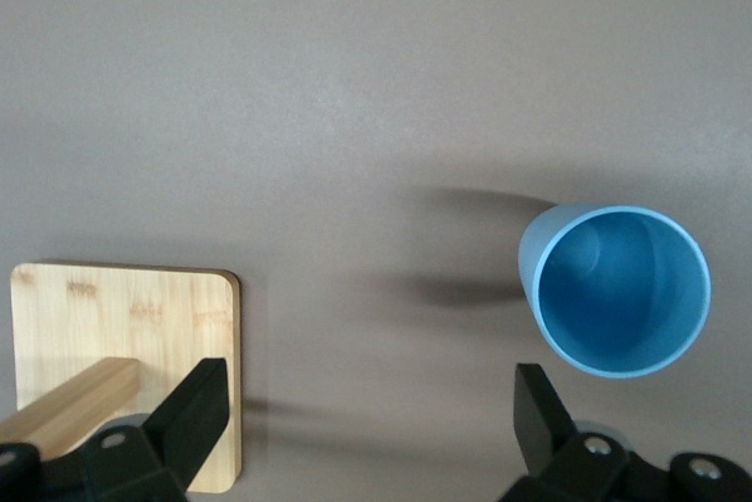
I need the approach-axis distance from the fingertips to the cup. Estimated 13.4cm.
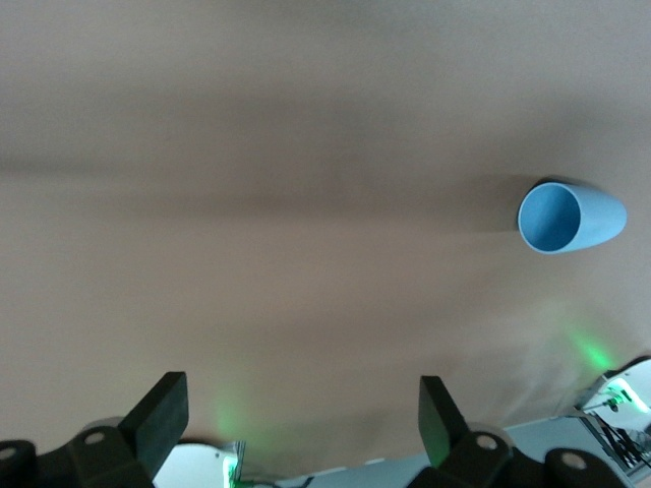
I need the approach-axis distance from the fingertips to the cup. Estimated 30.0cm.
